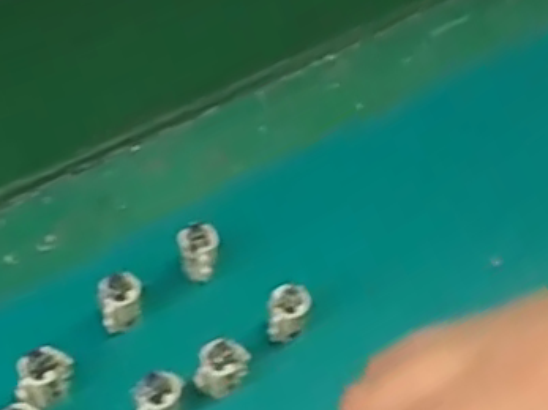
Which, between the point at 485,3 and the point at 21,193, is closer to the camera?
the point at 21,193

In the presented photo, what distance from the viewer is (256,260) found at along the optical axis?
38.7 cm

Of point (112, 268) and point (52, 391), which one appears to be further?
point (112, 268)

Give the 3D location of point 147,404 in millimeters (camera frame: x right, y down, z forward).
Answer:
(-44, 71, 320)

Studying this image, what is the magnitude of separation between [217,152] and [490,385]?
26.1cm

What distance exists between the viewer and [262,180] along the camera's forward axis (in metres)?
0.41

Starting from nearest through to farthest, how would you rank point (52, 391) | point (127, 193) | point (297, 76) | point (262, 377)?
point (52, 391), point (262, 377), point (127, 193), point (297, 76)

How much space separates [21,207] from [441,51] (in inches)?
9.05

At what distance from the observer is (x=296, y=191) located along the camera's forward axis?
1.351 feet

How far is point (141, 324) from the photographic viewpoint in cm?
37.1

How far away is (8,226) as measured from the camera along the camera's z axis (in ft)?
1.29

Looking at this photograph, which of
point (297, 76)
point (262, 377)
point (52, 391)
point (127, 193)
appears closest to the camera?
point (52, 391)

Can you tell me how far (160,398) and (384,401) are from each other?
5.80 inches

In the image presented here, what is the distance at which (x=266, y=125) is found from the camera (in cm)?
43.3

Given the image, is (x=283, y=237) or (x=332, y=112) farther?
(x=332, y=112)

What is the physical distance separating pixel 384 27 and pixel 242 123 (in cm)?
10.6

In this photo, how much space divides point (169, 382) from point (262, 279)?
7.6 centimetres

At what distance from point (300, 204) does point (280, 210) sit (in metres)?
0.01

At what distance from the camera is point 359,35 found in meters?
0.48

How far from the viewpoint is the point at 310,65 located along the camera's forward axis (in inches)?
18.28

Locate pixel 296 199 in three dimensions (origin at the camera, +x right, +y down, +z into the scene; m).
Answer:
(0.010, -0.003, 0.410)

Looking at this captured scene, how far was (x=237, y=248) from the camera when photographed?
15.31 inches

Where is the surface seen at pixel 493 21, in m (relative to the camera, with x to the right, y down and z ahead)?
(0.122, -0.102, 0.489)
